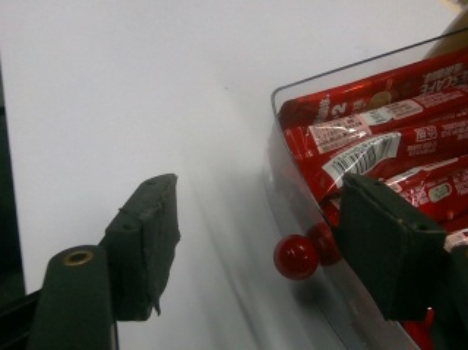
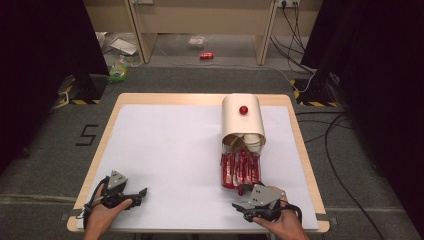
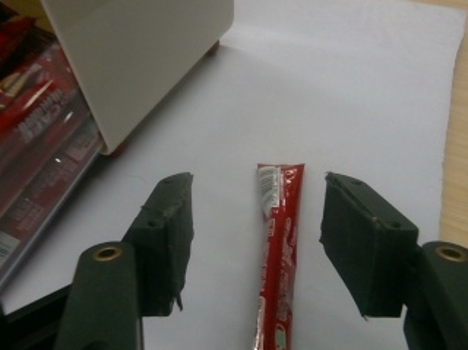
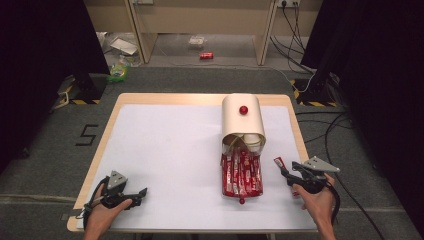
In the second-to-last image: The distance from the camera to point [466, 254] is 6.6 centimetres.
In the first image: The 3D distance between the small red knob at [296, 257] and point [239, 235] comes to 5.7 centimetres.
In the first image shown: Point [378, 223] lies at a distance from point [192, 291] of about 9.0 centimetres.
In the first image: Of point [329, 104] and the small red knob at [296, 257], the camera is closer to the small red knob at [296, 257].
